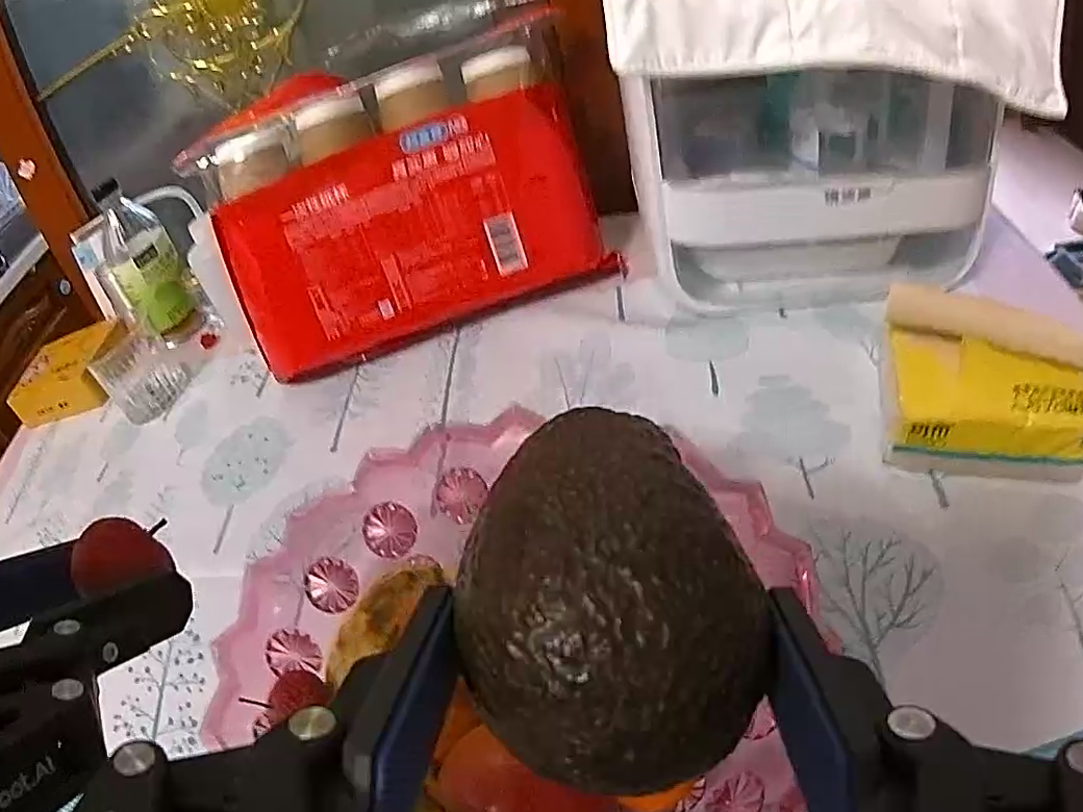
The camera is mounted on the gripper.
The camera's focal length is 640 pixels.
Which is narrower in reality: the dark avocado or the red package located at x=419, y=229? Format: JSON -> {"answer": "dark avocado"}
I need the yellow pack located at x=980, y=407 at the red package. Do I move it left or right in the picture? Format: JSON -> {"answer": "left"}
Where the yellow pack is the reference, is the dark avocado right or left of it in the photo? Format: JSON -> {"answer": "left"}
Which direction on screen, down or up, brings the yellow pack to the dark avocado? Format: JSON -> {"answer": "down"}
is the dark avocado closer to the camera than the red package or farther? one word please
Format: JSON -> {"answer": "closer"}
